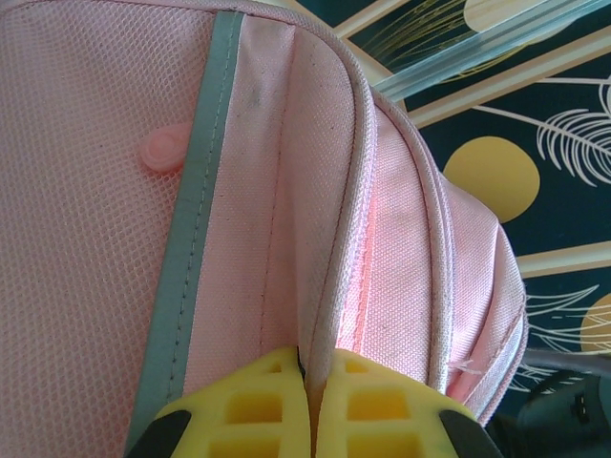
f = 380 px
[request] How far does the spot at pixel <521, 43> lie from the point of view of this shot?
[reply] about 69 centimetres
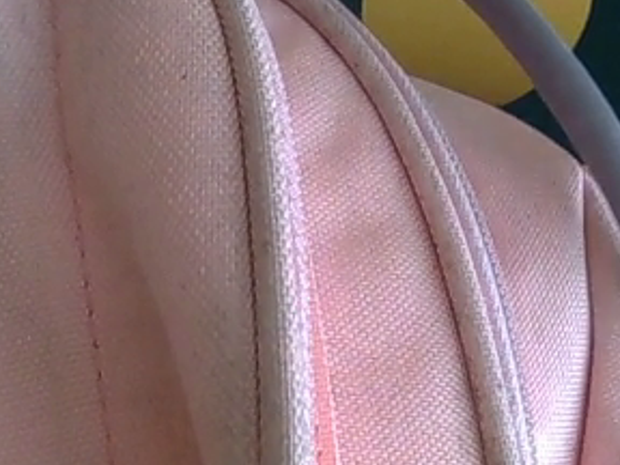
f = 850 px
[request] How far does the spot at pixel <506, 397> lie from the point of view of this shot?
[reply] about 13 centimetres
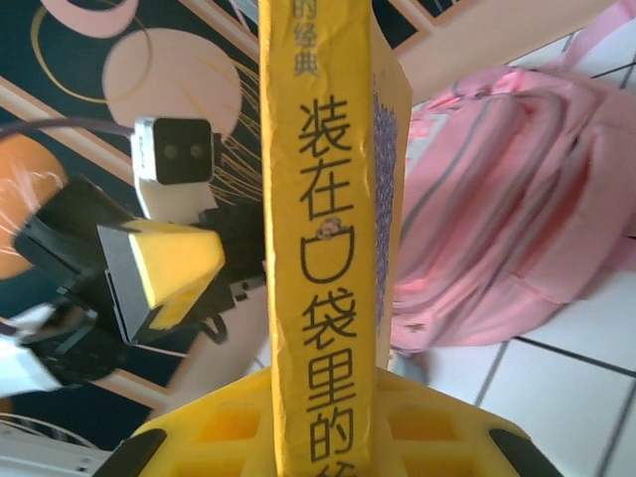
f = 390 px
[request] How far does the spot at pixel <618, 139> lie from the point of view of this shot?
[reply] about 28 centimetres
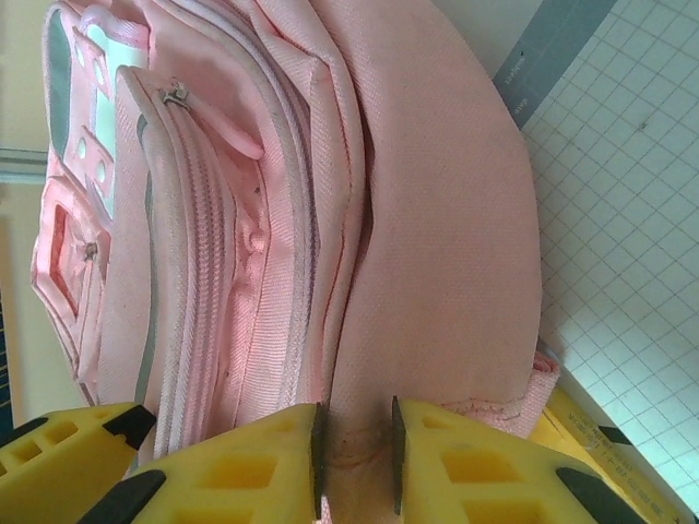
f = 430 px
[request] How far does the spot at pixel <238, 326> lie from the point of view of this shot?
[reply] about 13 centimetres
